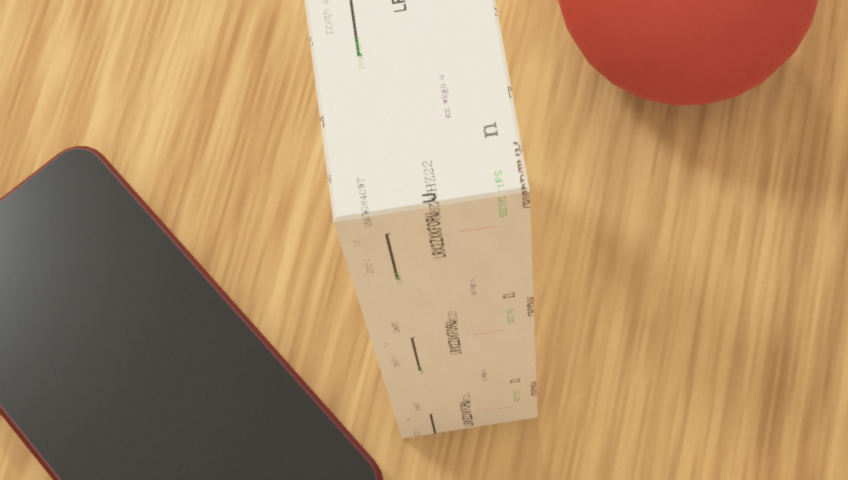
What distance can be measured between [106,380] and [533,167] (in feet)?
0.494

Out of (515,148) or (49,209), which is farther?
(49,209)

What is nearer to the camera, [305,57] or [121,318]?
[121,318]

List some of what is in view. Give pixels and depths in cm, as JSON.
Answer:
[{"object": "box", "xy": [430, 203], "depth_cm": 35.5}]

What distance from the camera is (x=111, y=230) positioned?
53.9 cm

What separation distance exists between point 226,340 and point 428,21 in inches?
7.17

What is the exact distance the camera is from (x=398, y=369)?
45.3 cm

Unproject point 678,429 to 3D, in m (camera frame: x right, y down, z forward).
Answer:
(0.077, 0.057, 0.511)

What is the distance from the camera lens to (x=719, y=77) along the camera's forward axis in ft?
1.655

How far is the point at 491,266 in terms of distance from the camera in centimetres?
39.2

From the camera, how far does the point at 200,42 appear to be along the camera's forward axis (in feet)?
1.876

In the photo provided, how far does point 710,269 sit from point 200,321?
15.9 centimetres

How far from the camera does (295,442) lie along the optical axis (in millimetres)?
509

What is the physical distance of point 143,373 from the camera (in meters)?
0.521

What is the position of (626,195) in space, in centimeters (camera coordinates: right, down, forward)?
(6.4, -1.4, 54.0)

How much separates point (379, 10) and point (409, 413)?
15.6cm

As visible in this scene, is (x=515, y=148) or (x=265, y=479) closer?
(x=515, y=148)

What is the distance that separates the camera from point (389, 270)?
15.17 inches
